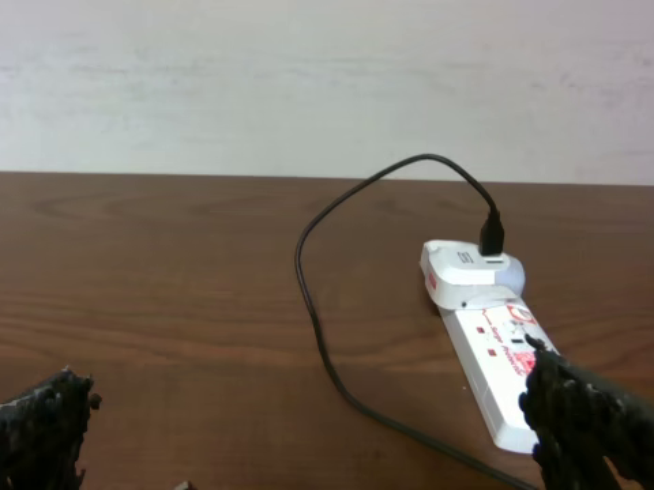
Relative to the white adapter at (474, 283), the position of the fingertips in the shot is lower.
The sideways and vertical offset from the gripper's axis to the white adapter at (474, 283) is 13 centimeters to the right and 9 centimeters down.
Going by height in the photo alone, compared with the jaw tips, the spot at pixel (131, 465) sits lower.
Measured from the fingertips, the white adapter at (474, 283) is 27 centimeters away.
